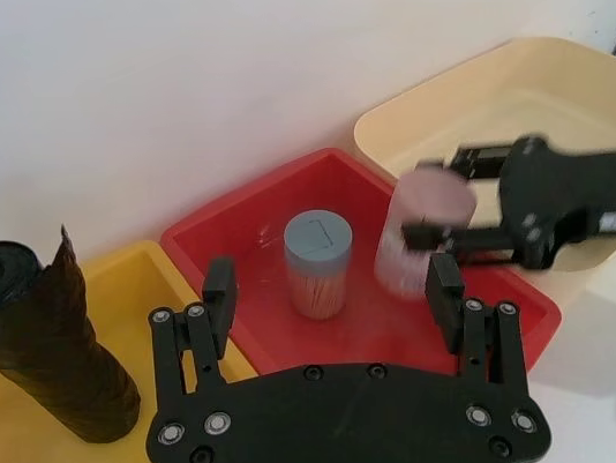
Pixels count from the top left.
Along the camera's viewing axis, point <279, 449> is 0.098 m out.
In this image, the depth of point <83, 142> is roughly 0.296 m.
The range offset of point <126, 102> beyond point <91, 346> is 0.041 m.
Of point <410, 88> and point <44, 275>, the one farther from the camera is point <410, 88>.
